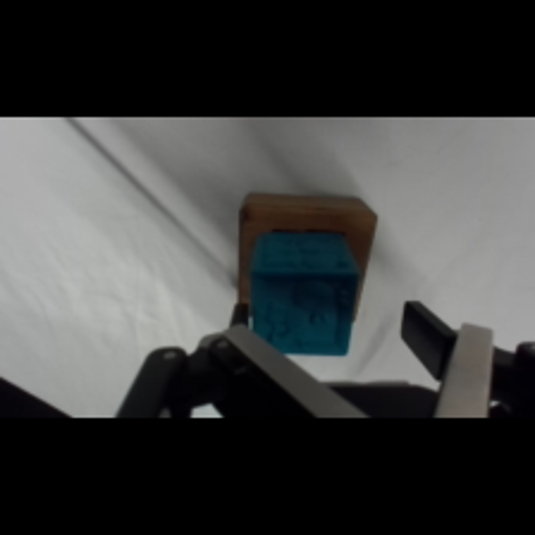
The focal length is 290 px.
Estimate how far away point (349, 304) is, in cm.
14.7
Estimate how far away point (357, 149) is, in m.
0.196
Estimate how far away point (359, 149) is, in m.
0.196
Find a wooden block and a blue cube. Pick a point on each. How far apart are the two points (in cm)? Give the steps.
Wooden block: pixel (261, 213), depth ≈ 18.0 cm
Blue cube: pixel (304, 285), depth ≈ 13.9 cm
Difference in the image plane ≈ 4.8 cm
Depth difference = 18.0 - 13.9 = 4.1 cm
Straight-line distance = √(difference in the image plane² + depth difference²) = √(4.8² + 4.1²) = 6.3 cm
